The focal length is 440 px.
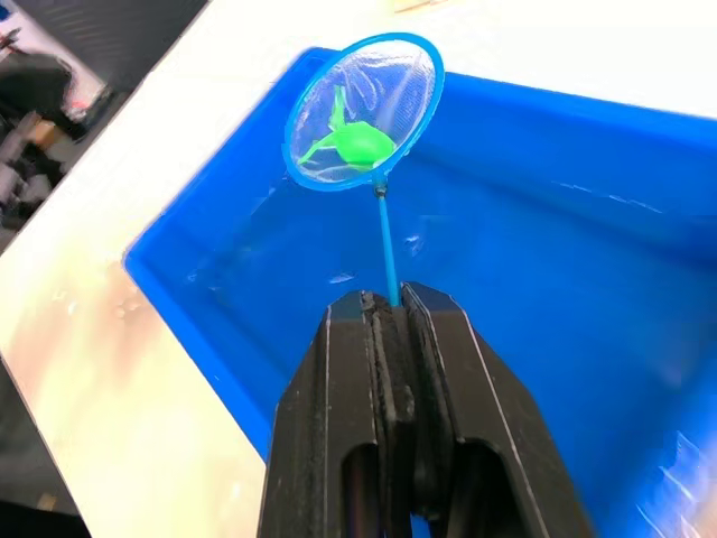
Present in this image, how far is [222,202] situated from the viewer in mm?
311

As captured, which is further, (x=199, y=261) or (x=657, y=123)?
(x=199, y=261)

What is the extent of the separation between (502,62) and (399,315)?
0.311 m

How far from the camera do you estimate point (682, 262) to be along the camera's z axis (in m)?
0.188

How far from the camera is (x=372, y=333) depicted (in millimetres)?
72

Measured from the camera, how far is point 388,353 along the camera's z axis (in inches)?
2.71

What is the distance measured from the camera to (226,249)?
0.323m

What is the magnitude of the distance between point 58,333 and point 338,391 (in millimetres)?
479

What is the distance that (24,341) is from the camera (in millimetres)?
454

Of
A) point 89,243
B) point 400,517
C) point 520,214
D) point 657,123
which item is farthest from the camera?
point 89,243

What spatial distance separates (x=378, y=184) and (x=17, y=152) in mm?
209

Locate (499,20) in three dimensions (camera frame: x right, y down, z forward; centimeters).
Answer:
(11.4, -19.9, 35.2)

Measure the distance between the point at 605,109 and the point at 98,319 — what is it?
43.3cm

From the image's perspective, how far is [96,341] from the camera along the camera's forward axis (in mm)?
394

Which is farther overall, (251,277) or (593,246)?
(251,277)

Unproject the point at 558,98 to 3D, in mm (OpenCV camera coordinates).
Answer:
(87, -73, 190)

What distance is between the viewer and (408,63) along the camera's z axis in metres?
0.176
